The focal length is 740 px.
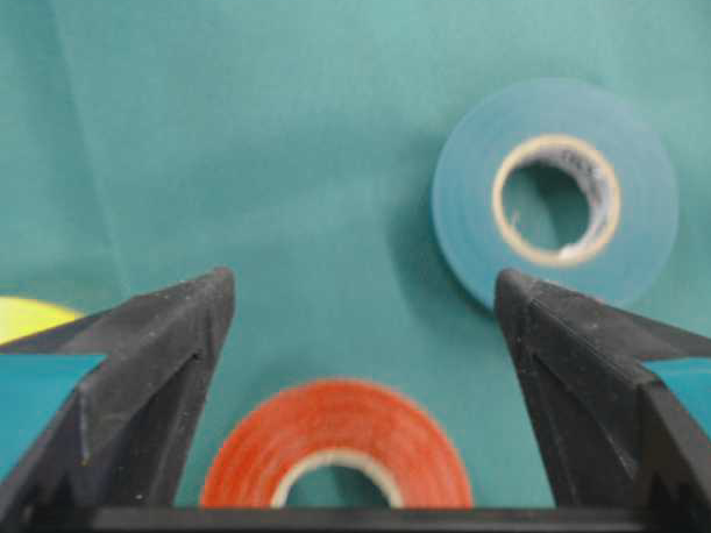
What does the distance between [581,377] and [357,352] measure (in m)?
0.111

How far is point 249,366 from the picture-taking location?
222mm

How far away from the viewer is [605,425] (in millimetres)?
111

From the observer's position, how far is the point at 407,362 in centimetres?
22.3

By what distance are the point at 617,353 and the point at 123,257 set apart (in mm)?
161

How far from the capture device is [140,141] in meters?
0.230

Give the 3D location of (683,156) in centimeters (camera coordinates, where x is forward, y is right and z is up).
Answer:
(23.3, 10.3, 3.5)

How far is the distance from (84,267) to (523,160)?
0.448 feet

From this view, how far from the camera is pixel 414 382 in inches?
8.76

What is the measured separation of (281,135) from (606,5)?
0.373 ft

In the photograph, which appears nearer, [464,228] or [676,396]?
[676,396]

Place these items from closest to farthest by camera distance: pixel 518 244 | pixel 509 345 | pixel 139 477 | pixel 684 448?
pixel 684 448
pixel 139 477
pixel 509 345
pixel 518 244

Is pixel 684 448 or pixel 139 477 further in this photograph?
pixel 139 477

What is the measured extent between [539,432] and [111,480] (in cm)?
7.8

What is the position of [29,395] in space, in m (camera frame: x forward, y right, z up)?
(0.093, -0.041, -0.016)

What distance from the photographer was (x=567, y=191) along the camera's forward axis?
230 mm

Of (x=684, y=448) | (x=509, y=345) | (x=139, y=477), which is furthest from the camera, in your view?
(x=509, y=345)

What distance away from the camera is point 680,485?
8.7cm

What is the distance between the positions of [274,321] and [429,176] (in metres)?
0.066

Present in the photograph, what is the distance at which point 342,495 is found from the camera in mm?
217

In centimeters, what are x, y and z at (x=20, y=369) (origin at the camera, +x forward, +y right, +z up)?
(9.9, -4.5, -1.4)

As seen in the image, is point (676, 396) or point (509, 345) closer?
point (676, 396)

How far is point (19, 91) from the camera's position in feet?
0.759
